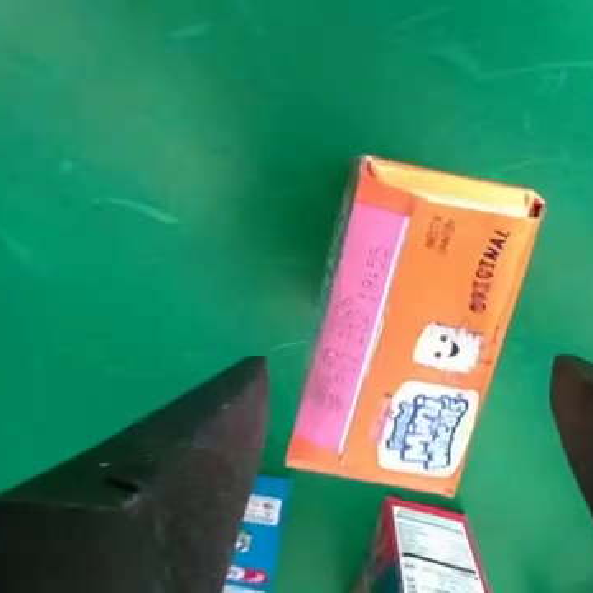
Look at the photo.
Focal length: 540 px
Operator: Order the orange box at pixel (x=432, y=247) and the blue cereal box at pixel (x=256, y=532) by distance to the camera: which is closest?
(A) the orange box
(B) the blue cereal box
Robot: A
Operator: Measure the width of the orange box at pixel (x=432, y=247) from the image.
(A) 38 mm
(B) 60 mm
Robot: A
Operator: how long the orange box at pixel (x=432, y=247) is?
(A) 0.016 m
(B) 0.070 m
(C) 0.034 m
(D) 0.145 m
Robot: B
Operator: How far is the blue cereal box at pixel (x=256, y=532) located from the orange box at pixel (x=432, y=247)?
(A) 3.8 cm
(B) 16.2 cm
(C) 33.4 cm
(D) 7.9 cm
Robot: B
